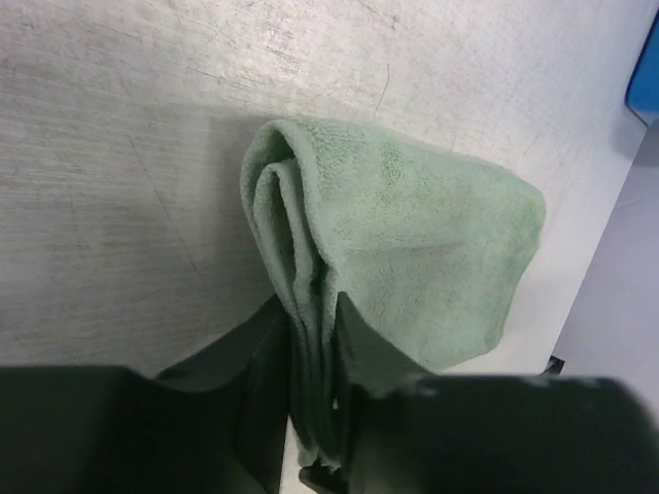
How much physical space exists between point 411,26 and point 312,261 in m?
0.110

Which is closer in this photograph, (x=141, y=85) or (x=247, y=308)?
(x=141, y=85)

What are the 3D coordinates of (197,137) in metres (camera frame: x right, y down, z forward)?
(-0.038, -0.033, 0.118)

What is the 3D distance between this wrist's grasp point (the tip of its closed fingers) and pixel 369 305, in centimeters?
4.6

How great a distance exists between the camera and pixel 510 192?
0.252 metres

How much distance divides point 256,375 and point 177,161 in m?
0.071

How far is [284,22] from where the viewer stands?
0.124 metres

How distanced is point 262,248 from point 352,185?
0.043 metres

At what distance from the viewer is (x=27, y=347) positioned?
0.106 metres

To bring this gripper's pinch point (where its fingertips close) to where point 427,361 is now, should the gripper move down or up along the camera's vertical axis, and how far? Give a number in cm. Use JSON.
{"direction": "down", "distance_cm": 5.1}

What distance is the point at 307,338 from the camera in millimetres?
122

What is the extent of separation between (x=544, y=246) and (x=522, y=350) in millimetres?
158

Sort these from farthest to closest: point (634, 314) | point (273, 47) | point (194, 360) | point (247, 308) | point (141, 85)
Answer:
1. point (634, 314)
2. point (247, 308)
3. point (273, 47)
4. point (141, 85)
5. point (194, 360)

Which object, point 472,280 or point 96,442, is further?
point 472,280

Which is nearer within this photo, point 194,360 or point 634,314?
point 194,360

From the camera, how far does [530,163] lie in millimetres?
300

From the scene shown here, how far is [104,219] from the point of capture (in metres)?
0.108

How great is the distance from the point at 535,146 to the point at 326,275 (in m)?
0.246

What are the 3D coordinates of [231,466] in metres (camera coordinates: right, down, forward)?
(-0.015, 0.033, 0.062)

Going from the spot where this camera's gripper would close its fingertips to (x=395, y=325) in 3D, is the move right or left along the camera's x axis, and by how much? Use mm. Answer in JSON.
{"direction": "right", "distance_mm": 41}

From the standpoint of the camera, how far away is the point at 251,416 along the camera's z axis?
0.214 ft

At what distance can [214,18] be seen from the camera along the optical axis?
109mm

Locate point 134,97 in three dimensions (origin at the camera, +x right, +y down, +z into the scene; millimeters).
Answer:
(-49, -39, 103)

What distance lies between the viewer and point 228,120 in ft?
0.402

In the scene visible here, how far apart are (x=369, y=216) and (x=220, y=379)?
10.2 centimetres

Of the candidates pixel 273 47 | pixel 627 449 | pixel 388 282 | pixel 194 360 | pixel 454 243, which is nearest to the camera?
pixel 627 449

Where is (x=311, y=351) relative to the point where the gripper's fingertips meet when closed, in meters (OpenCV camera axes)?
(0.000, 0.013, -0.029)
